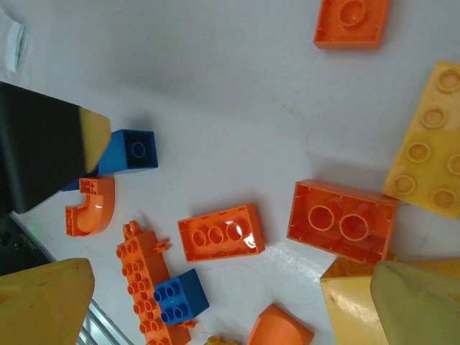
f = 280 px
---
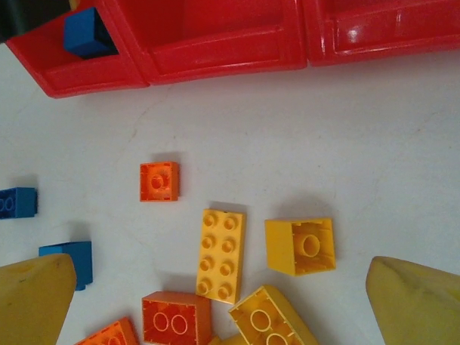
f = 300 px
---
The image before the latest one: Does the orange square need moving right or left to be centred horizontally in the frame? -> left
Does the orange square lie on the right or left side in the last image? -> left
